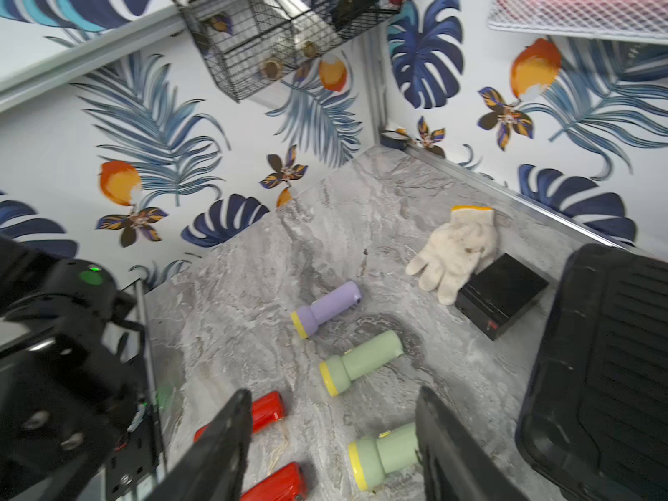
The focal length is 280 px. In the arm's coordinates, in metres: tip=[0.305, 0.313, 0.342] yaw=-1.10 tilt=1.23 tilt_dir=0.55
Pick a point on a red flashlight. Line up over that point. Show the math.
Red flashlight: pixel (284, 484)
Going straight down, the gripper lands at: (394, 496)
Gap right in the image ≈ -0.126 m
Gap up in the image ≈ 0.009 m
Image right, in the arm's axes = (cos(yaw), sin(yaw)) = (cos(-1.10), sin(-1.10)) = (0.454, -0.891)
Image up, in the arm's axes = (-sin(yaw), cos(yaw)) = (0.891, 0.454)
Move = gap right × image right + gap up × image up = -0.126 × (0.454, -0.891) + 0.009 × (0.891, 0.454) = (-0.049, 0.116) m
Goal = tip + move = (0.305, 0.313) + (-0.049, 0.116) = (0.256, 0.429) m
Distance to move = √((-0.049)² + 0.116²) = 0.126 m
Lined up before moving (within 0.02 m)? 0.126 ≥ 0.02, so no
